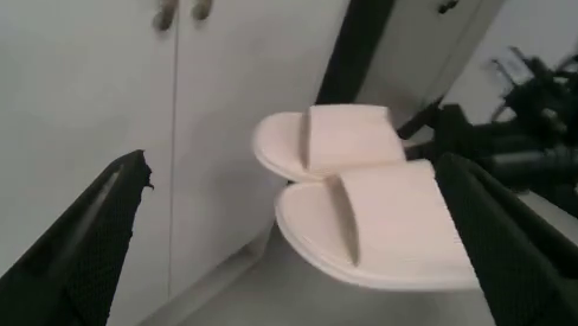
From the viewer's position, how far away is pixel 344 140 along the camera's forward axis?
0.370m

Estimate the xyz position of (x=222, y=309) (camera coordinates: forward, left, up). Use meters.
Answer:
(0.781, 0.141, -0.305)

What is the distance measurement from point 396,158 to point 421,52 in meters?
0.718

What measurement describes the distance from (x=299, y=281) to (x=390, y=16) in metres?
0.587

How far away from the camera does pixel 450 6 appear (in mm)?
943

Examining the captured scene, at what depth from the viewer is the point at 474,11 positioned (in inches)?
44.71

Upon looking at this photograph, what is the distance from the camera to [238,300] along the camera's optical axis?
2.630 ft

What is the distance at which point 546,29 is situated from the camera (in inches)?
50.31

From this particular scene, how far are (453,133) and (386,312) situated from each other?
0.646 metres

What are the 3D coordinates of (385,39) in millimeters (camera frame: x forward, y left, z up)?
(777, -186, 241)

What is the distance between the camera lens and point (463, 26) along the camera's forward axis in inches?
45.22

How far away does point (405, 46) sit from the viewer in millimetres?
884

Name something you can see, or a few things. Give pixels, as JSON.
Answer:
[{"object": "white slippers", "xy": [359, 197]}]

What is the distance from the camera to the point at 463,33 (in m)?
1.190
